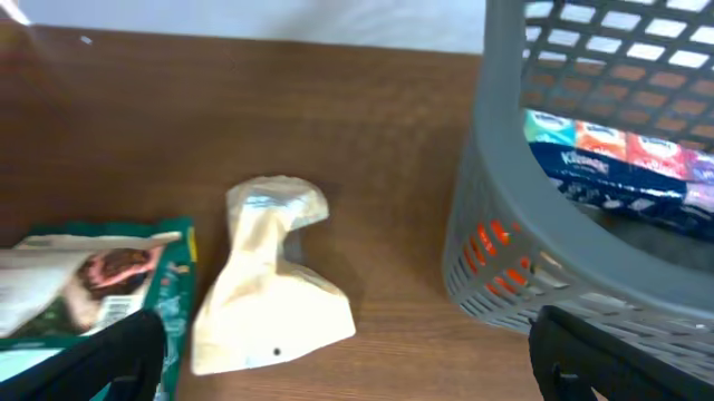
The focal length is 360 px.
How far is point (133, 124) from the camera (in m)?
0.481
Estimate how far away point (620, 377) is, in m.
0.061
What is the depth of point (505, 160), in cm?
12.5
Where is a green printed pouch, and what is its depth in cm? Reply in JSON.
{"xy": [100, 277], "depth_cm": 31.6}
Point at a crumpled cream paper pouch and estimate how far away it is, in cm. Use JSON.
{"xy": [273, 295], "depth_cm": 32.9}
